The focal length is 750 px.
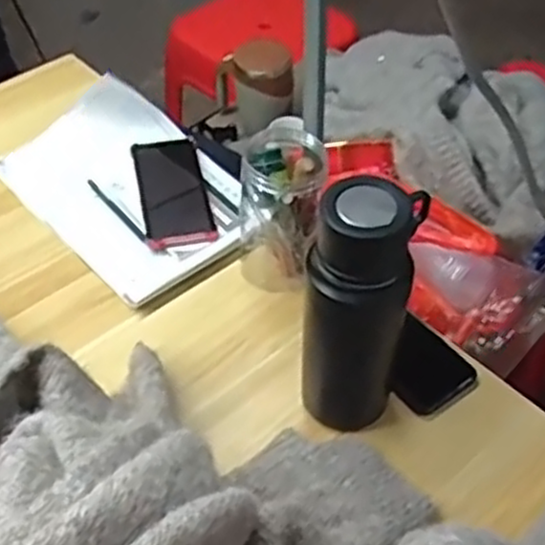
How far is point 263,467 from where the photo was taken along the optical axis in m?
0.62

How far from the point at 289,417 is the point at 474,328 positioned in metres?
0.21

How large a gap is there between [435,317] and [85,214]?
0.41 m

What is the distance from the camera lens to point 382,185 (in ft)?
1.82

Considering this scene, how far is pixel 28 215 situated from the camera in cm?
86.5

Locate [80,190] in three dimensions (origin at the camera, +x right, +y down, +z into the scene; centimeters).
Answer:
(-22.1, -9.1, 90.0)

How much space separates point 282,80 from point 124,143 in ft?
0.99

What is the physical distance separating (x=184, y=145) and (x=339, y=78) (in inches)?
12.27

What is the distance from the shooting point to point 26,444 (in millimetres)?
455

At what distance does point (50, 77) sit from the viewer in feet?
3.51

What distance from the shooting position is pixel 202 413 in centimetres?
71.7

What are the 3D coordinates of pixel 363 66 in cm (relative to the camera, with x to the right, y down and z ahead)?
(13.5, -29.6, 112.9)

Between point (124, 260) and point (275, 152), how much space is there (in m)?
0.21

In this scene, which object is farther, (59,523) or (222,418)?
(222,418)

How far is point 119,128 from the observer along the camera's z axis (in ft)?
3.06

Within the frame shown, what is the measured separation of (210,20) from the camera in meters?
1.50

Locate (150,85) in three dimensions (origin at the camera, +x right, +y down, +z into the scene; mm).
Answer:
(-387, -591, 2525)

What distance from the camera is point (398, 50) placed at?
1.18 m

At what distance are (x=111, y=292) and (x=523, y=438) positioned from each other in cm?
44.6
